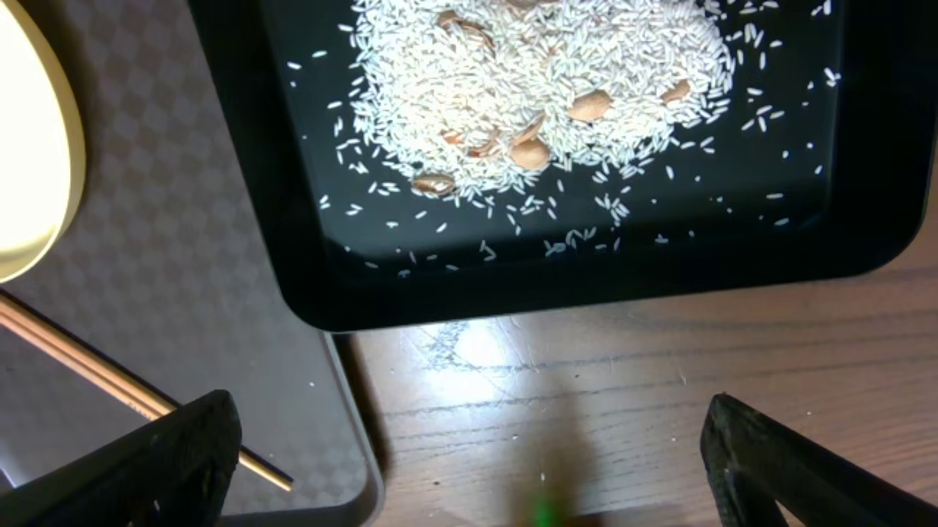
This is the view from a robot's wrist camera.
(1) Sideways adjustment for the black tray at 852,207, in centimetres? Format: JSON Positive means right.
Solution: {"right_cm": 17.3}
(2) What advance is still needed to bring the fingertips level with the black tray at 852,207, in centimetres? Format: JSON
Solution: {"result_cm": 13.2}
